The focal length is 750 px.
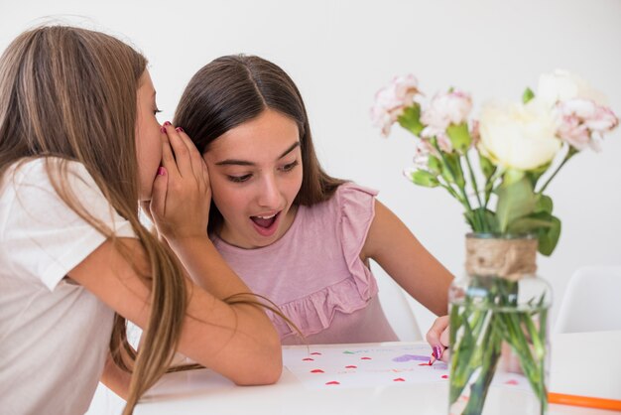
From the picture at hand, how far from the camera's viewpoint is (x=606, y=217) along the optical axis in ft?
10.00

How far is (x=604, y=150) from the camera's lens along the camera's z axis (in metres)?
3.04

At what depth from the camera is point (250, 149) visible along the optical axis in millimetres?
1339

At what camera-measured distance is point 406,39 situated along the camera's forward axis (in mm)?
2838

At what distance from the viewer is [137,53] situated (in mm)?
1179

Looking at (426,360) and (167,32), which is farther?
(167,32)

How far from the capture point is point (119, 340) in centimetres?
115

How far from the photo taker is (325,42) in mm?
2764

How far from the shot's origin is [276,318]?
1.53m

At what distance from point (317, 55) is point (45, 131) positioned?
1.84 metres

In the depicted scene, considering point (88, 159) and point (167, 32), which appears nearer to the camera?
point (88, 159)

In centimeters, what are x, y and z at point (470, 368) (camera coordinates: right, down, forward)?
(15, 15, 69)

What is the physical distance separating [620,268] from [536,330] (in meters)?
1.26

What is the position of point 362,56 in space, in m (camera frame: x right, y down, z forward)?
(0.19, -0.56, 2.80)

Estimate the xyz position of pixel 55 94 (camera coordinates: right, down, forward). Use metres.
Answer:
(-0.35, -0.15, 1.02)

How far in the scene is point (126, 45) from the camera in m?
1.16

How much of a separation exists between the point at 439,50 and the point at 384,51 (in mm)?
224

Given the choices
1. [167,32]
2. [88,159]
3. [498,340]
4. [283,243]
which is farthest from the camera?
[167,32]

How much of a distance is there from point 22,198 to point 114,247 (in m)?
0.12

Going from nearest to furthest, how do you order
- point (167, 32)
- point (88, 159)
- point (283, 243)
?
1. point (88, 159)
2. point (283, 243)
3. point (167, 32)

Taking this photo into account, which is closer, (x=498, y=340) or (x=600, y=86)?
(x=498, y=340)

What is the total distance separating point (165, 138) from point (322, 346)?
17.9 inches

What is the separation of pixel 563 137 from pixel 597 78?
2.61 metres
